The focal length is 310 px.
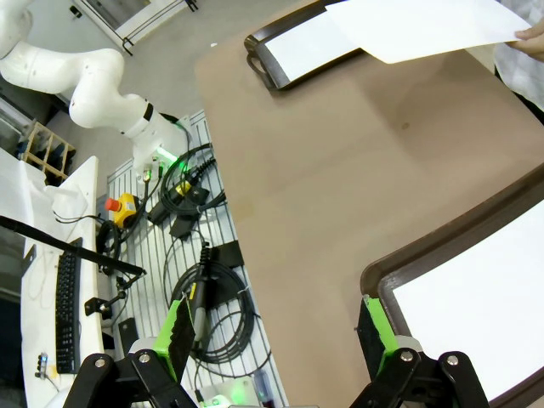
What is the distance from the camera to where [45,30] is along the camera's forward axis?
2.747 m

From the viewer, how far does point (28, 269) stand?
3.350 ft

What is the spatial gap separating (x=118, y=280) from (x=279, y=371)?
54.9 cm

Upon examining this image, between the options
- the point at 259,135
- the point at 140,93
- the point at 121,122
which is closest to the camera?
the point at 259,135

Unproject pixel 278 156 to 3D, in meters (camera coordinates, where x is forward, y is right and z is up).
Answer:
(0.585, 0.009, 0.106)

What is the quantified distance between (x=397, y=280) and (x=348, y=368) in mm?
143

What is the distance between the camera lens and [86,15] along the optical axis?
299.7 cm

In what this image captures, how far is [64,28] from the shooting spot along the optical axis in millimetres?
2909

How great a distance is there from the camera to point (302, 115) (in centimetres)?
60.2

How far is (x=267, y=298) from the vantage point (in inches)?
18.90

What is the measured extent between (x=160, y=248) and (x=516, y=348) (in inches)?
32.84

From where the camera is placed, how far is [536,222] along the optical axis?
0.335 metres

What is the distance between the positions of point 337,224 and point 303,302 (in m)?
0.133

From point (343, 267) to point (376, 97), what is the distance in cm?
33.2

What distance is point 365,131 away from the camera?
525 mm

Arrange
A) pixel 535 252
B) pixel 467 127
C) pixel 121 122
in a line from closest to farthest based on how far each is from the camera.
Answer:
pixel 535 252 → pixel 467 127 → pixel 121 122

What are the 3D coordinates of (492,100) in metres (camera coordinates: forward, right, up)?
(0.437, 0.403, 0.205)

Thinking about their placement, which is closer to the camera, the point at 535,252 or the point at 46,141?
the point at 535,252

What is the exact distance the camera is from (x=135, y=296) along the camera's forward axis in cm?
79.4

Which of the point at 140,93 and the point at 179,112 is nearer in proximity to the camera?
the point at 179,112

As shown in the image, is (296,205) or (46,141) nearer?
(296,205)

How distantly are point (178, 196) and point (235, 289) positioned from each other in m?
0.326

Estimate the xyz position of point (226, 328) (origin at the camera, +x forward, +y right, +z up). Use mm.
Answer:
(645, -105, -259)
